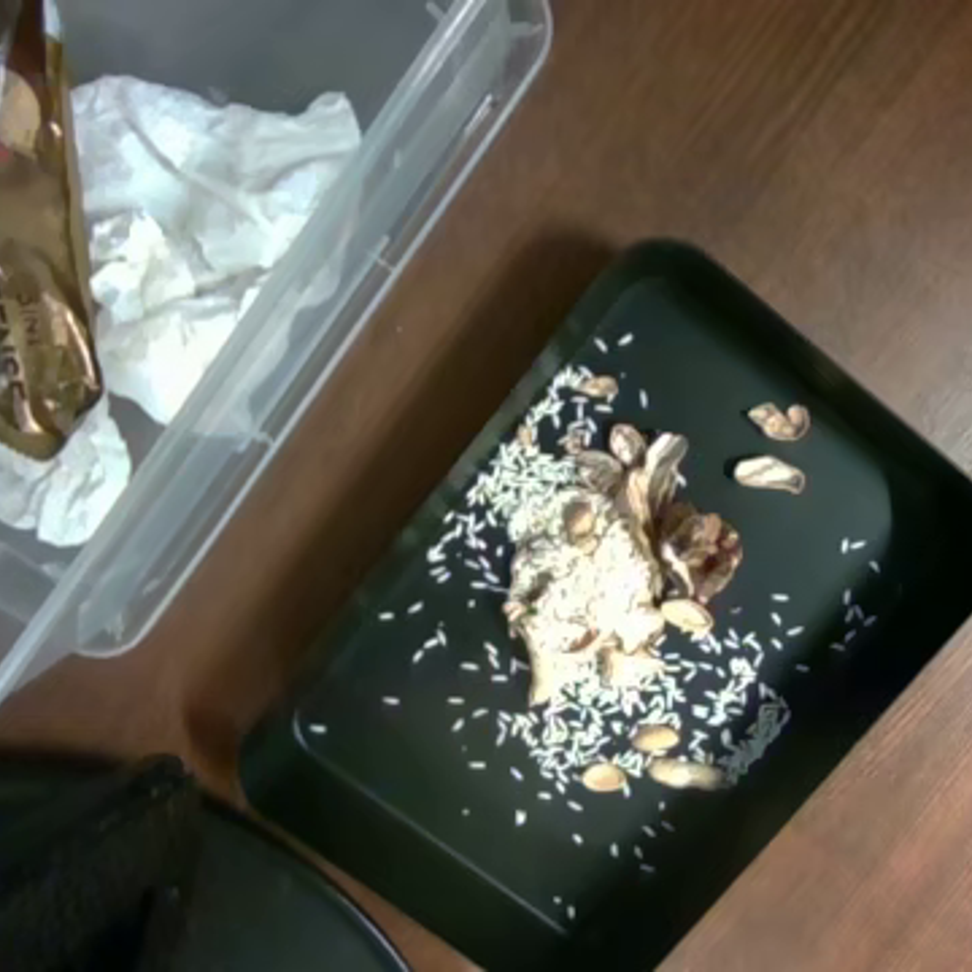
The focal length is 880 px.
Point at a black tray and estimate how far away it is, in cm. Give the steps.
Location: (357, 773)
Edge pixels: (420, 919), (840, 374)
Size in the image = √((840 - 420)² + (919 - 374)²) = 688 px
Real size ≈ 27.8 cm
Distance = focal length · real size / size in the image = 880 · 27.8 / 688 = 35.6 cm
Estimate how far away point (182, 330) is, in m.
0.324
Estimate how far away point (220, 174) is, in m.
0.320
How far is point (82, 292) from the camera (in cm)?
30.8
